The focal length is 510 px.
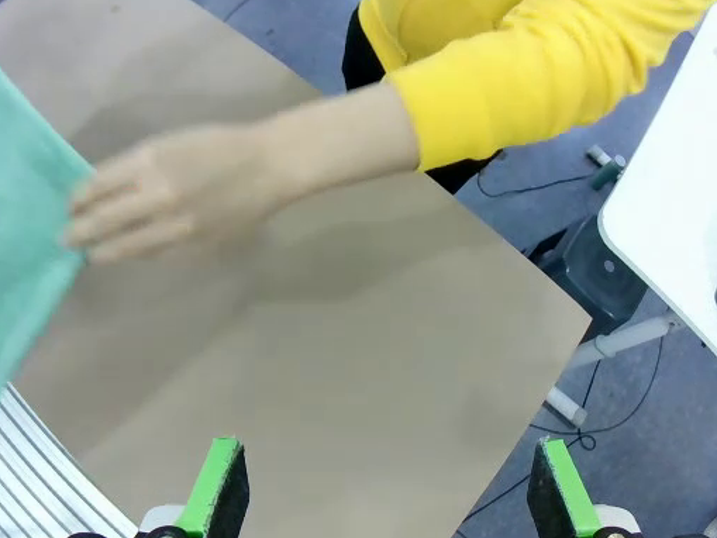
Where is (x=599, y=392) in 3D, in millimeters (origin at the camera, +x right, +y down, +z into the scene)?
(830, 420, 1589)

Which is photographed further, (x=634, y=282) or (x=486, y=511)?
(x=486, y=511)

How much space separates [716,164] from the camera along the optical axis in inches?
34.26

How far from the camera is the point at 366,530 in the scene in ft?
1.791

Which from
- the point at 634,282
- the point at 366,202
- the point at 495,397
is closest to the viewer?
the point at 495,397

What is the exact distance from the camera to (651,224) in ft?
2.548

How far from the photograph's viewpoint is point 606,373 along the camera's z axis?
5.310ft

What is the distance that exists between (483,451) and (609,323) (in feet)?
2.735

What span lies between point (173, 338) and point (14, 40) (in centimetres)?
65.4

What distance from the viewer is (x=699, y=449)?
1.569 m

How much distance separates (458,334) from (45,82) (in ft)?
2.471

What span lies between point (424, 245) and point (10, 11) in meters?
0.902

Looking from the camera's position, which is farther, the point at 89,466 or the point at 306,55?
the point at 306,55

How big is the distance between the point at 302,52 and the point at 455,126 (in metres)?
1.713

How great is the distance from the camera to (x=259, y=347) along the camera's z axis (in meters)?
0.603

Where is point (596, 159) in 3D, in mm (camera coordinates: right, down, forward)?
(977, -466, 1927)

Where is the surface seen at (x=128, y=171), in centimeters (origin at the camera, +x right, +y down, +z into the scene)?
(-15.8, -6.8, 32.3)

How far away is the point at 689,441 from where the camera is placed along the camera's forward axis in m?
1.577

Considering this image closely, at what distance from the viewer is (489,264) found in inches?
27.19

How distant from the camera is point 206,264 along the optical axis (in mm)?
627

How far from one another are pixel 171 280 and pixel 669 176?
86.4 cm

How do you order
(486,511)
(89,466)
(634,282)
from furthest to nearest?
(486,511)
(634,282)
(89,466)

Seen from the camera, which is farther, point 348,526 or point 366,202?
point 366,202
